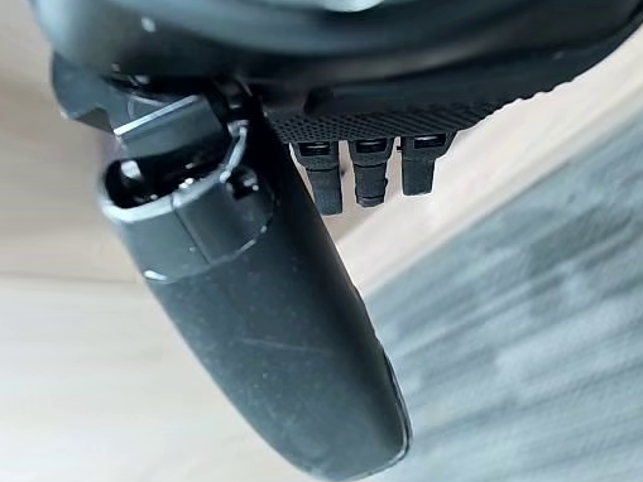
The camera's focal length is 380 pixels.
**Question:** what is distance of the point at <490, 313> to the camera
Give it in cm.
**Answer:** Its depth is about 59.7 cm.

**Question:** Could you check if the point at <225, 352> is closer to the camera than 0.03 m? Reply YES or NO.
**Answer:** NO

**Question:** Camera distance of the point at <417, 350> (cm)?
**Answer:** Close to 67.5 cm.

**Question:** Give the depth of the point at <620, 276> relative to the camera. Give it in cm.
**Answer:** Roughly 50.4 cm from the viewpoint.

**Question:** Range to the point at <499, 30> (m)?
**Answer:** Roughly 0.048 m from the viewpoint.

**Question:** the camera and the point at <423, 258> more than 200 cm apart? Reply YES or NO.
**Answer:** NO

